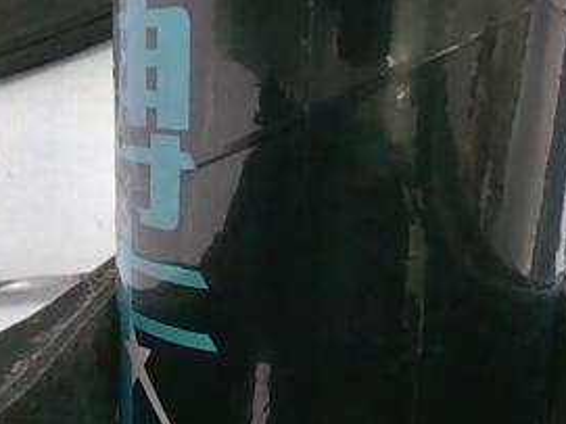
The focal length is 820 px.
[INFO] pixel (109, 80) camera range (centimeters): 43
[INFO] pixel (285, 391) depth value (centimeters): 10
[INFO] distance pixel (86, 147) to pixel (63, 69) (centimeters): 5
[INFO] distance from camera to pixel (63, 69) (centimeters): 44
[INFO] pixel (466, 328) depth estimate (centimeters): 10
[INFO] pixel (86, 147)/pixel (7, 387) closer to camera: pixel (7, 387)
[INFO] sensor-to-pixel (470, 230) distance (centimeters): 10
